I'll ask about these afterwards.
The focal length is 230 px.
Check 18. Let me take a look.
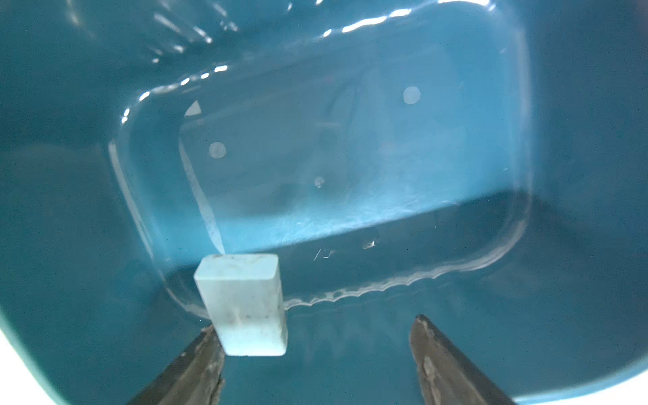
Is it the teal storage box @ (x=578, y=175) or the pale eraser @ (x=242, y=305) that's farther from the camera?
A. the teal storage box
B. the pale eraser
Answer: A
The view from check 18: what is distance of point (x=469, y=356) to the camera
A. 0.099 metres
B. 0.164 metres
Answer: A
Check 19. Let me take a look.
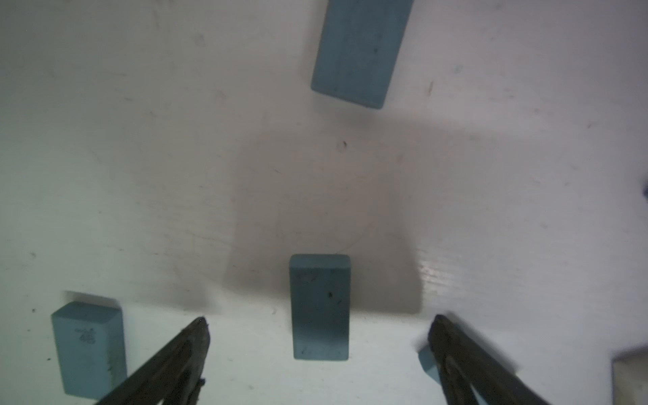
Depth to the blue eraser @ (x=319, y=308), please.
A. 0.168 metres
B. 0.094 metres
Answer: B
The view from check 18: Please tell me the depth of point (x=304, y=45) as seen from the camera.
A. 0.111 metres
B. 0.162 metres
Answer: A
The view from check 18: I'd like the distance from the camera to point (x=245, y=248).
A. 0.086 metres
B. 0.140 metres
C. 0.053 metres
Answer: B
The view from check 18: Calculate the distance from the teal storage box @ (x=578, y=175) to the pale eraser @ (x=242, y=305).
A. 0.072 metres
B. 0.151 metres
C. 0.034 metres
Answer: B
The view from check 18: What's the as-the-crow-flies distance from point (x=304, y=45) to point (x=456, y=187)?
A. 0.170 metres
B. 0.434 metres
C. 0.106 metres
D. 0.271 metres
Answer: C
